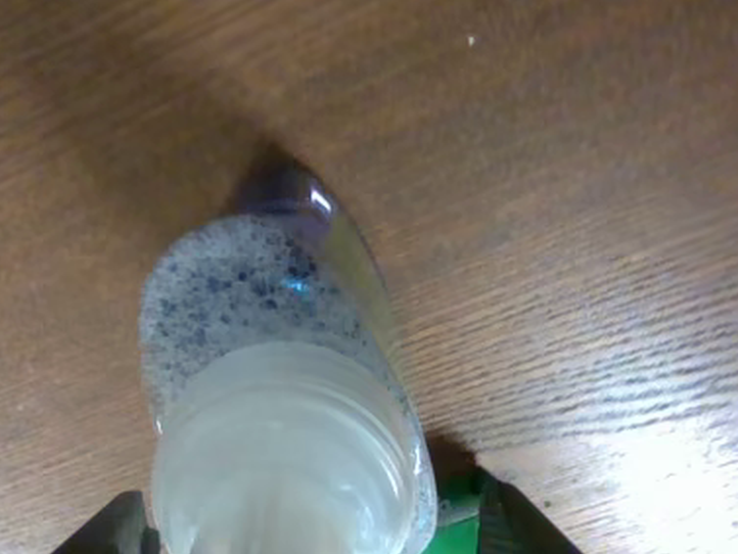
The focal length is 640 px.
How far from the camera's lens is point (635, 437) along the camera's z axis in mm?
236

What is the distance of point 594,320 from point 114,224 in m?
0.17

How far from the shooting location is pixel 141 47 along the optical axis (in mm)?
193

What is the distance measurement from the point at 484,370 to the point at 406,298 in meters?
0.04

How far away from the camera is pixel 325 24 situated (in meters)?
0.20

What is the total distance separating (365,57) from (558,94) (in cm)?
6.0

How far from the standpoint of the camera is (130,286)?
8.35 inches

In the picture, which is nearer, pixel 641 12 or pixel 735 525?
pixel 641 12

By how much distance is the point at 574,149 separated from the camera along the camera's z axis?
0.686ft

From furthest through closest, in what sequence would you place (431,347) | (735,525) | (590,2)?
(735,525), (431,347), (590,2)

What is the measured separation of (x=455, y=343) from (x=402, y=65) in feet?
0.31

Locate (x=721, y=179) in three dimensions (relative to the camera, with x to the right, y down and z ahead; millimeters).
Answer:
(109, -30, 214)

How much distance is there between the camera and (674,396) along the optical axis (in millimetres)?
233

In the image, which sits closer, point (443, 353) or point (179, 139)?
point (179, 139)

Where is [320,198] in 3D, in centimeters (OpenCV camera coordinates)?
(-1.6, -2.5, 20.4)

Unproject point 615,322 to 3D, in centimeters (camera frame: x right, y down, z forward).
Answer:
(8.2, 1.5, 22.4)

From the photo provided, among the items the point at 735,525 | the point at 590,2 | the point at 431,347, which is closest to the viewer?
the point at 590,2

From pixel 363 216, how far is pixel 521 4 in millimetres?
78

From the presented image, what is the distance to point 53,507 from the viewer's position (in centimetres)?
23.3

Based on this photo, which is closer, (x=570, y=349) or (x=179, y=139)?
(x=179, y=139)

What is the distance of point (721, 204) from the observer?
0.709ft

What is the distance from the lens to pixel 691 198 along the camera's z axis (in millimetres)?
215

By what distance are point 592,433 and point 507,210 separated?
0.286ft
